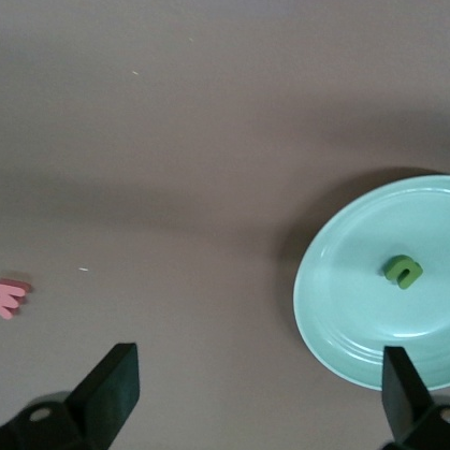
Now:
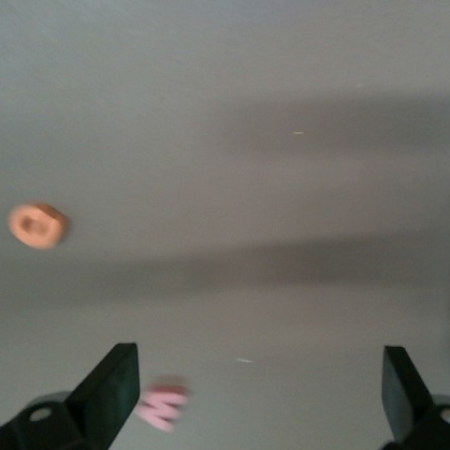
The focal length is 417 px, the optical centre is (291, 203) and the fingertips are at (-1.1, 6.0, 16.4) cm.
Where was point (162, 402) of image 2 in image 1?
[6, 294]
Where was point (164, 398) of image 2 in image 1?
[9, 291]
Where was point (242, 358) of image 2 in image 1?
[83, 267]
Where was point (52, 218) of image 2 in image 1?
out of view
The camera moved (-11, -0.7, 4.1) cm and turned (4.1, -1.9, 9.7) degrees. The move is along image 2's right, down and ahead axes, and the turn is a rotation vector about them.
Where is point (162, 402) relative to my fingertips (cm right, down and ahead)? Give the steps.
Match in image 1: (6, 294)
Lens distortion: small
Without the rotation = (6, 294) rotated by (-4.1, 1.9, -9.7) degrees = (41, 369)
Shift in x = 41 - 162 = -121 px
Pixels from centre = 41 - 291 = -250 px
Depth = (focal length * move right - pixels from centre * move ahead) / shift = (417 * (-11) - (-250) * 4.1) / (-121) = (-4587 - (-1025)) / (-121) = -3562 / (-121) = 29.4 cm
Right of the camera = (x - centre x) * depth / focal length = (162 - 291) * 29.4 / 417 = -9.1 cm
Down from the camera = (y - centre y) * depth / focal length = (402 - 203) * 29.4 / 417 = 14.0 cm
From the fingertips = (right, down, depth) - fingertips = (-9.1, 14.0, 29.4) - (-1.1, 6.0, 16.4) = (-8.0, 8.0, 13.0) cm
Between the fingers? no
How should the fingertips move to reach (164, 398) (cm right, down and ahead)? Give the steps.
Match in image 1: (9, 291)
Lens distortion: small
Without the rotation = (9, 291) rotated by (-4.1, 1.9, -9.7) degrees = (44, 366)
Shift in x = 44 - 164 = -120 px
Pixels from centre = 44 - 291 = -247 px
Depth = (focal length * move right - pixels from centre * move ahead) / shift = (417 * (-11) - (-247) * 4.1) / (-120) = (-4587 - (-1012.7)) / (-120) = -3574.3 / (-120) = 29.8 cm
Right of the camera ≈ -9.1 cm
Down from the camera ≈ 14.1 cm
From the fingertips = (right, down, depth) - fingertips = (-9.1, 14.1, 29.8) - (-1.1, 6.0, 16.4) = (-8.0, 8.1, 13.4) cm
Between the fingers? no
